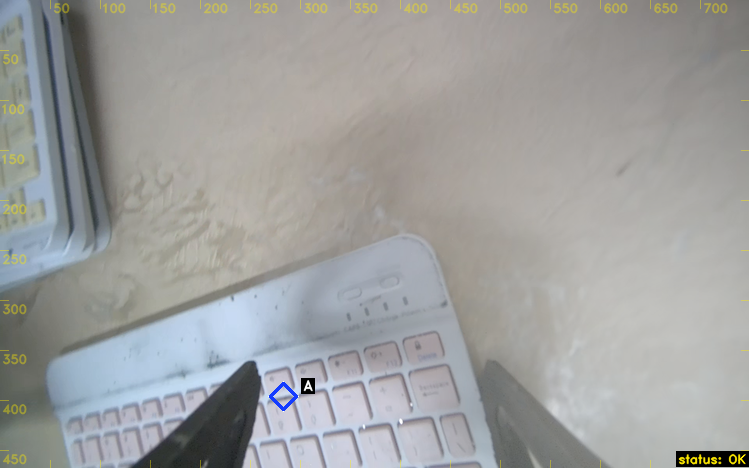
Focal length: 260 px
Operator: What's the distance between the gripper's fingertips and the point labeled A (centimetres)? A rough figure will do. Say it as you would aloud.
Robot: Five centimetres
